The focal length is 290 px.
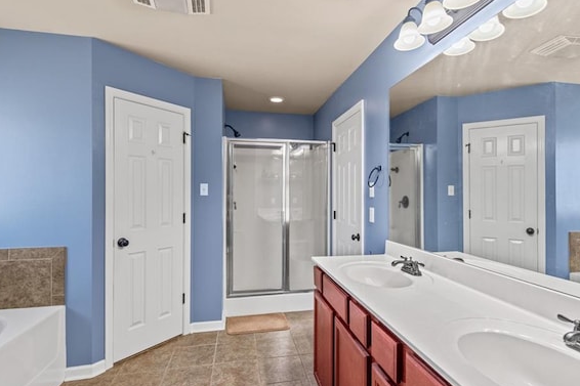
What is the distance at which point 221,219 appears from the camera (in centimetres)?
297

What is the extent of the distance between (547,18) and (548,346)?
1079 millimetres

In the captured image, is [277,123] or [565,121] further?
[277,123]

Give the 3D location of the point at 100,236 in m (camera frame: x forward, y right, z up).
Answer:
(2.23, -1.40, -0.32)

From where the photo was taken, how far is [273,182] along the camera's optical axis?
11.4 feet

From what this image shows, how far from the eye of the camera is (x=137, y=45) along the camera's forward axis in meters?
2.29

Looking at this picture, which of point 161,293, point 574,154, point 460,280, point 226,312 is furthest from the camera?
point 226,312

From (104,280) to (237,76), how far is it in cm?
210

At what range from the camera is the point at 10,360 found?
1.71 metres

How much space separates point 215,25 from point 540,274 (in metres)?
2.23

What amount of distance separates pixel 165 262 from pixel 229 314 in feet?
3.37

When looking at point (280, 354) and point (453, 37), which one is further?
point (280, 354)

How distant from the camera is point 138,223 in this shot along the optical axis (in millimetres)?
2447

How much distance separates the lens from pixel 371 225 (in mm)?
2276

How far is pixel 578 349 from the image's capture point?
765mm

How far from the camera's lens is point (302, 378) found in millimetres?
2097

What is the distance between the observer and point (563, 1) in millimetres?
925

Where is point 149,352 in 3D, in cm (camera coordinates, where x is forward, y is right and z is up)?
(249, -117, -133)

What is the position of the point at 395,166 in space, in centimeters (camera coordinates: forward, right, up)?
(191, 71, 18)

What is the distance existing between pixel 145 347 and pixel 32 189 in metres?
1.49

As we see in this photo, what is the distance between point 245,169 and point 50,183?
176 centimetres

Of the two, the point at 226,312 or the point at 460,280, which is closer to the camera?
the point at 460,280

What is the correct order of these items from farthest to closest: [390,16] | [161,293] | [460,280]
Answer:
[161,293], [390,16], [460,280]
